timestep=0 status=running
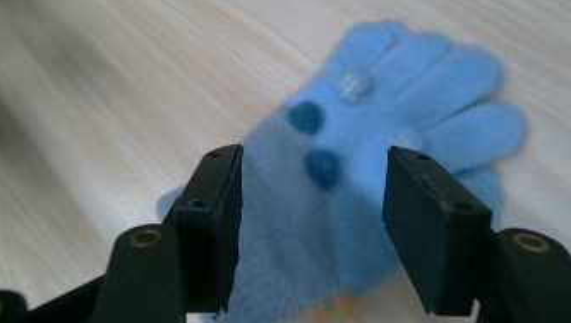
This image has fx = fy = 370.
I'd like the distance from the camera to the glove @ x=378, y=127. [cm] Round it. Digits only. 14
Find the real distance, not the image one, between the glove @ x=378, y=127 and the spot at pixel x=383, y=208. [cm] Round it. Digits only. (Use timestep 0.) 4
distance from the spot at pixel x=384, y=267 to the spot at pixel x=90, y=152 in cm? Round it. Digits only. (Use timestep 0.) 15
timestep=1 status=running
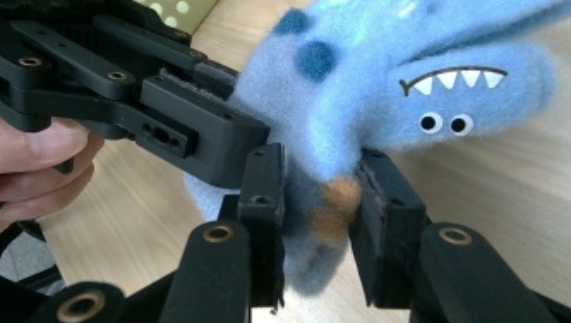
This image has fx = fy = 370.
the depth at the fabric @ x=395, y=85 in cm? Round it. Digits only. 9
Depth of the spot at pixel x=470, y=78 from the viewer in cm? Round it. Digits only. 8
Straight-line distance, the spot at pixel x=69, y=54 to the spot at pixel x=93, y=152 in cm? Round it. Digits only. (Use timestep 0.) 6
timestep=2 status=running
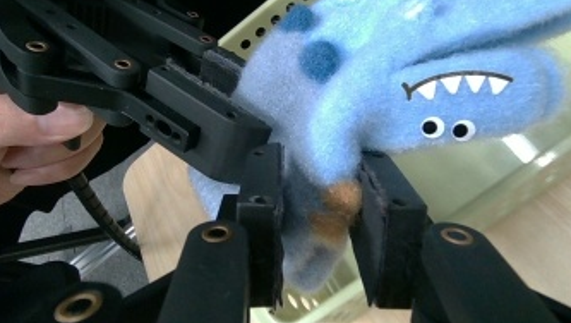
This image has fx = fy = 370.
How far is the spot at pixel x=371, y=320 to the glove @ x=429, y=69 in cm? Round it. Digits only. 20
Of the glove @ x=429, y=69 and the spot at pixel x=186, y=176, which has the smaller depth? glove @ x=429, y=69
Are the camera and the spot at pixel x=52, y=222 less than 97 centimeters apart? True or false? false
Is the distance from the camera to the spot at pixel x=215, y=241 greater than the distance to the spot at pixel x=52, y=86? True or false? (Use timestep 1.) false
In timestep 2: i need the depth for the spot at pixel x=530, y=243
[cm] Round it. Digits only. 22
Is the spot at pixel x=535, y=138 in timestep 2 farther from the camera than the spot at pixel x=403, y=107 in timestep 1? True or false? true
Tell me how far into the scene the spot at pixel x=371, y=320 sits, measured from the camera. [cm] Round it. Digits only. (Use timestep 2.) 24
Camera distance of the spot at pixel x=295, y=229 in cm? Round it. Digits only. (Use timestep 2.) 9
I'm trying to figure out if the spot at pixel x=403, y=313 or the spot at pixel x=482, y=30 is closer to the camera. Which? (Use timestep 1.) spot at pixel x=482, y=30
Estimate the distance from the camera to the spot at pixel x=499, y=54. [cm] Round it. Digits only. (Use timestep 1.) 8
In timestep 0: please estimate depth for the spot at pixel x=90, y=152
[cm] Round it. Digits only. 18
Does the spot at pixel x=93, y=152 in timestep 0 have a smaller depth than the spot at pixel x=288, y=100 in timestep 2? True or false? false
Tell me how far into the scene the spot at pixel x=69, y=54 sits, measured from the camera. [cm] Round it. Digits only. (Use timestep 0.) 20
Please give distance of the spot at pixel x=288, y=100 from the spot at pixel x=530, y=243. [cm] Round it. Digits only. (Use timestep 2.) 18
